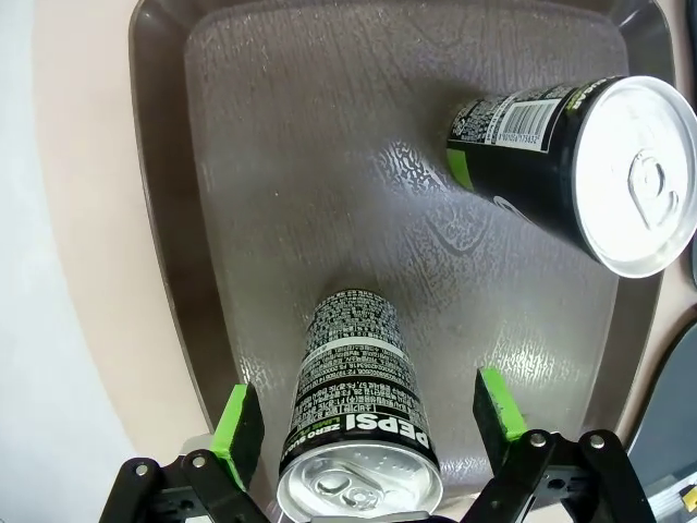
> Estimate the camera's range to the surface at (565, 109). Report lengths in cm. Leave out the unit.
7.8
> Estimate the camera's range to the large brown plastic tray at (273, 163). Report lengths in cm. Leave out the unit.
18.2
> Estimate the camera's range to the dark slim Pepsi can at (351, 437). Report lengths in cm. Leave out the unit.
10.5
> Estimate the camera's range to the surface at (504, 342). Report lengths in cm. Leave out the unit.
23.0
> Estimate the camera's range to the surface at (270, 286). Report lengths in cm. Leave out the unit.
20.7
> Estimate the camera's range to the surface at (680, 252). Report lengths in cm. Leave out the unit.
8.3
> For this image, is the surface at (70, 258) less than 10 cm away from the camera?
no
